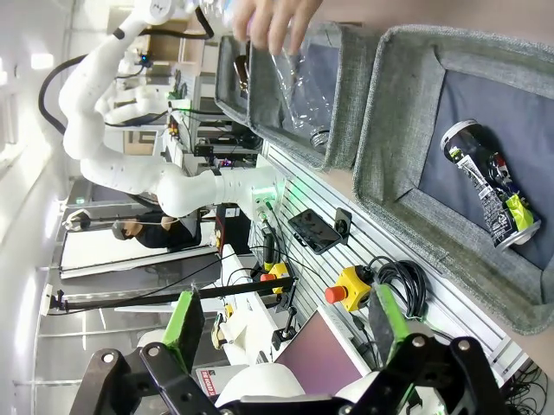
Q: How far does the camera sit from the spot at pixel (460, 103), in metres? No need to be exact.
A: Approx. 0.31 m.
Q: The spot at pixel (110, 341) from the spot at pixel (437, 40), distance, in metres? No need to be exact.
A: Approx. 3.67 m.
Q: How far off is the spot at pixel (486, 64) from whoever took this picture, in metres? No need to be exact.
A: Approx. 0.26 m.
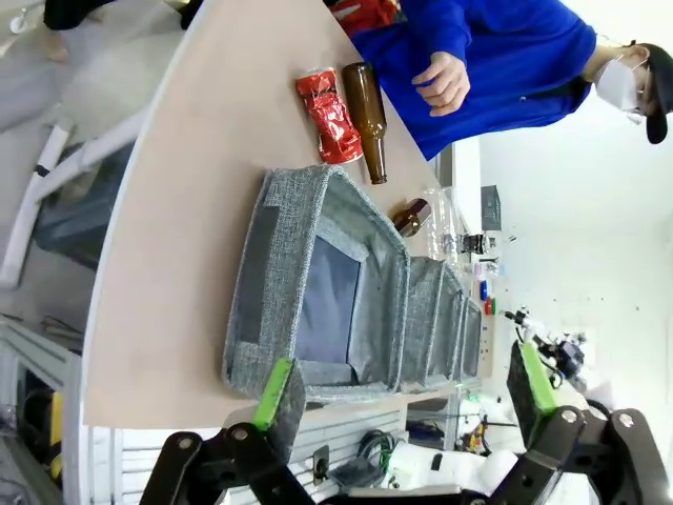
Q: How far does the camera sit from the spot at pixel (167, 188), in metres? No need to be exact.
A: Approx. 0.29 m.
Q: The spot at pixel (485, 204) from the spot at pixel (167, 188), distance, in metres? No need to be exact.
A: Approx. 2.07 m.
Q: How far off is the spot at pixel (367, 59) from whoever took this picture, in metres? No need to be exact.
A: Approx. 0.78 m.
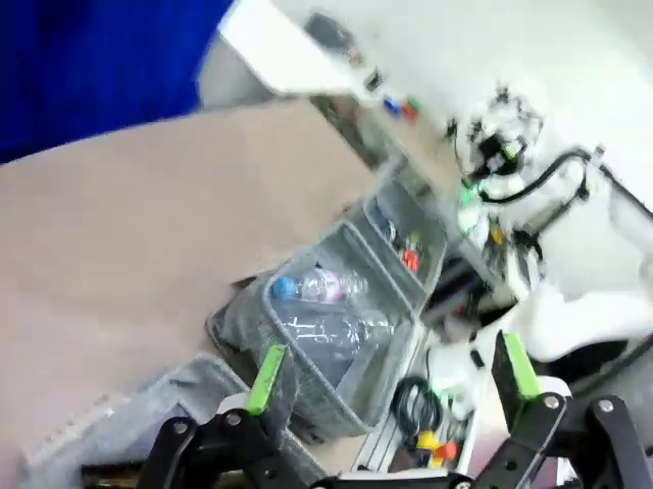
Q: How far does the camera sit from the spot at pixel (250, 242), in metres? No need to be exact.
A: Approx. 0.56 m.
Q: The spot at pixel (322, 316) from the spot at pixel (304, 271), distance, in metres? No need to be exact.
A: Approx. 0.08 m.
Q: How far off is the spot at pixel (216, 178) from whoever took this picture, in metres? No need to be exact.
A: Approx. 0.58 m.
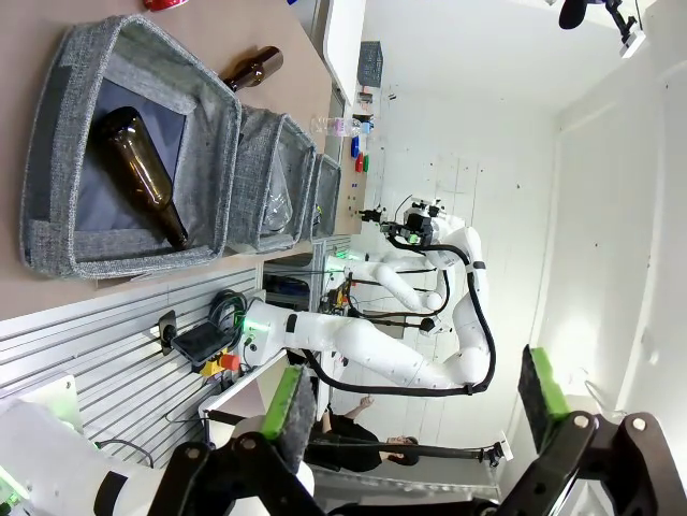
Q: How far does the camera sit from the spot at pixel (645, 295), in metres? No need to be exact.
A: Approx. 1.63 m.
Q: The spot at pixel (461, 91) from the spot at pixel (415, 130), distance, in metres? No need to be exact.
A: Approx. 0.54 m.
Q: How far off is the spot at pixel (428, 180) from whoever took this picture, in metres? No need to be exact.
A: Approx. 3.18 m.
